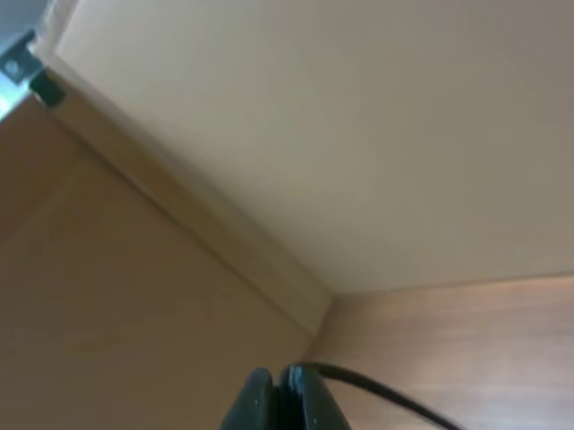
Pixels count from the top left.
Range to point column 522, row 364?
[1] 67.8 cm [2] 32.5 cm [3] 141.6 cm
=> 1
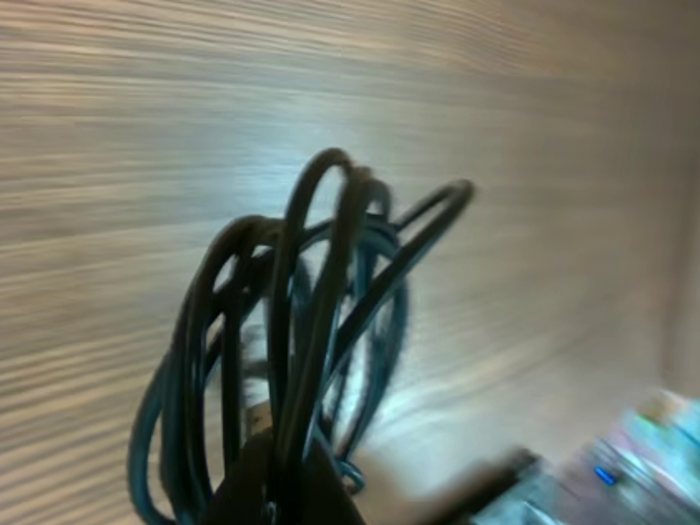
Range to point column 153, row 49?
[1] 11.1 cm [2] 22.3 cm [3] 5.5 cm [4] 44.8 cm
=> 2
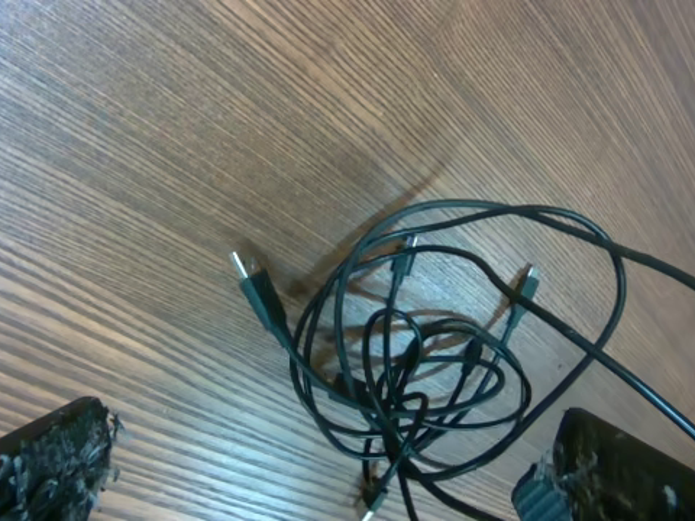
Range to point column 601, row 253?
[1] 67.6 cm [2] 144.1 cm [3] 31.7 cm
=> 3
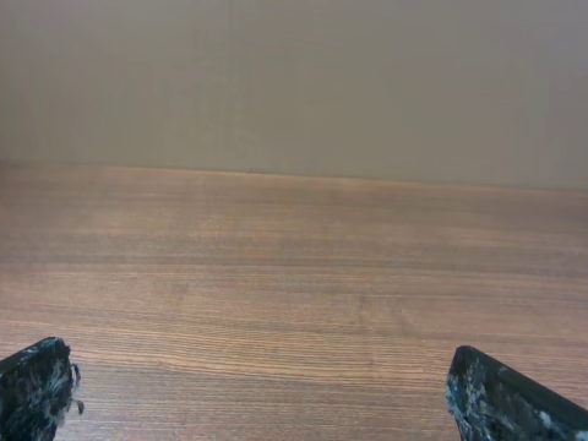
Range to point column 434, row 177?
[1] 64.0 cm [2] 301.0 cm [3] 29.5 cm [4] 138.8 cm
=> 1
